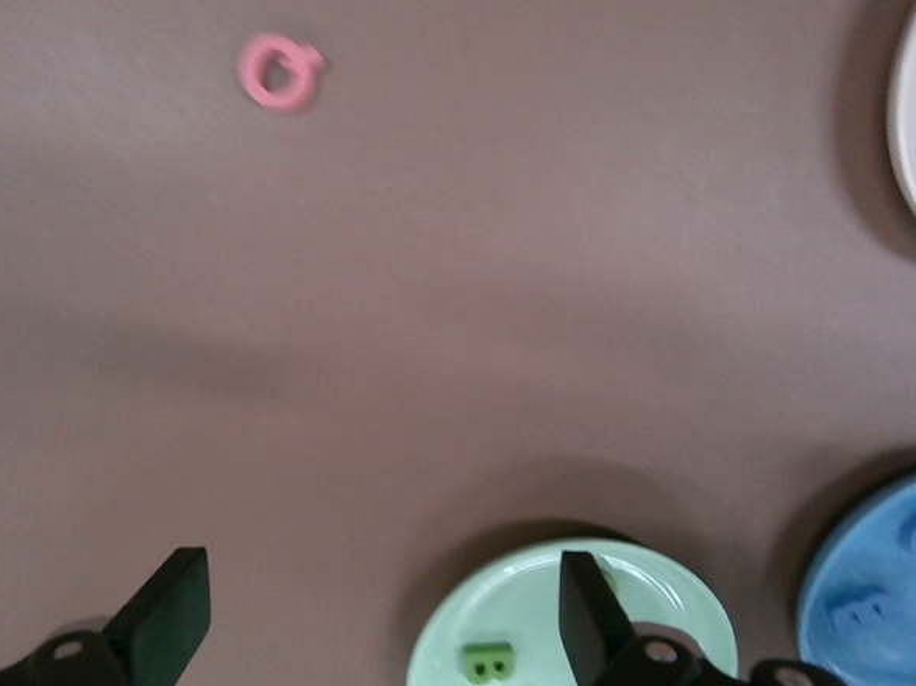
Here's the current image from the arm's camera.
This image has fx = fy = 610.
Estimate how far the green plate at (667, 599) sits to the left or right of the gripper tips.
right by 16.1 cm
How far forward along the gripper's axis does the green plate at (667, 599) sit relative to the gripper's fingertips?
19.8 cm
